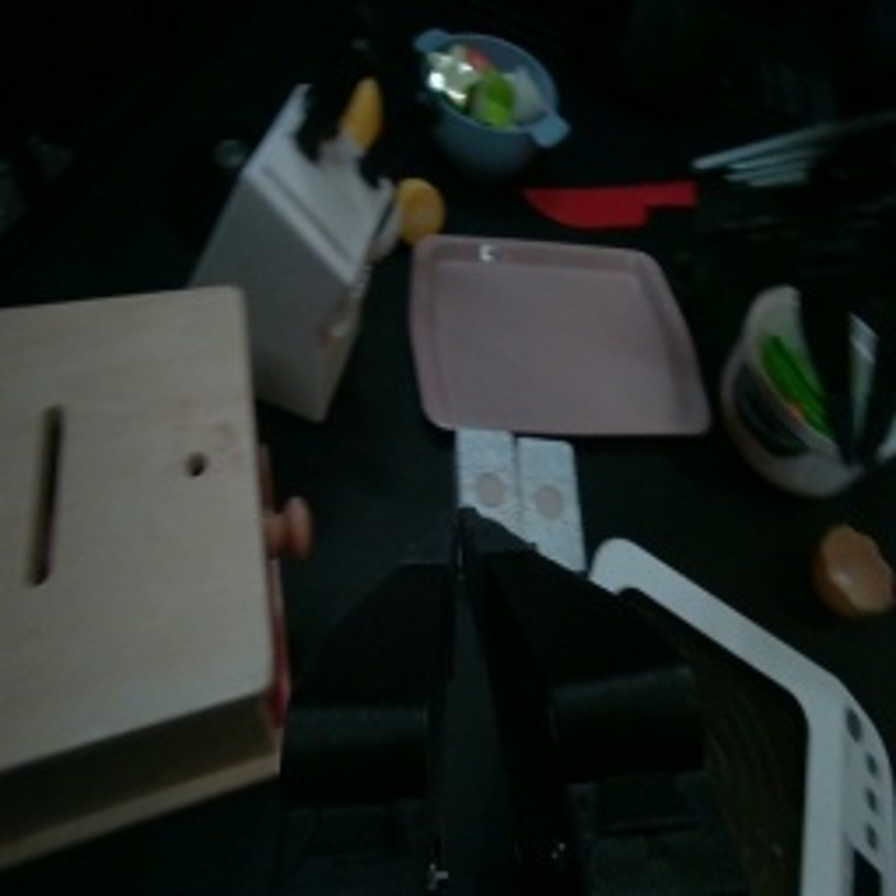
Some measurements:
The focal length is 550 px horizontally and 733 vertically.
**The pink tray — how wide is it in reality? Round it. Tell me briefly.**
About 7 inches, judging by the image.

